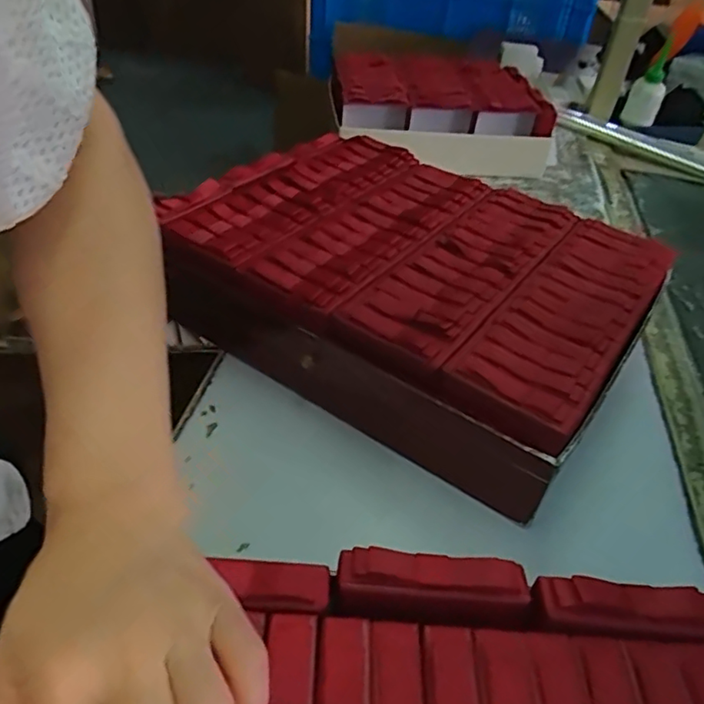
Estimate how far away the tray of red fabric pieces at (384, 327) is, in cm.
54.6
